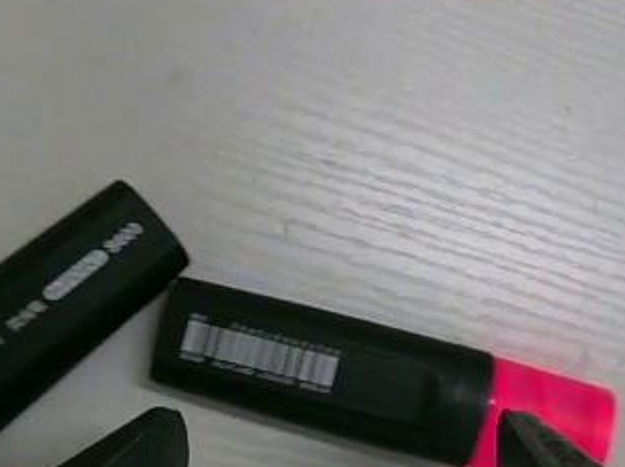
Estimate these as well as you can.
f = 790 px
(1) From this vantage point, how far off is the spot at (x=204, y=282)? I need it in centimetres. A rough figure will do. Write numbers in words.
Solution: seventeen centimetres
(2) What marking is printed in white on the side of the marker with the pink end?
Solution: A barcode
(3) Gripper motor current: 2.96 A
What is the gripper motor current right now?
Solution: 2.96 A
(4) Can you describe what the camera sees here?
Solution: Two dark highlighter-style markers lie on a pale grey surface with a wood-like grain. One has a bright pink end, and the other is partly cut off at the left edge. Dark gripper fingertips show at the bottom of the view.
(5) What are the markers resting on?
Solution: They are resting on a pale, wood-grained surface.
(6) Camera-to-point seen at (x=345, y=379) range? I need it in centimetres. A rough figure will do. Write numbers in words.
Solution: seventeen centimetres
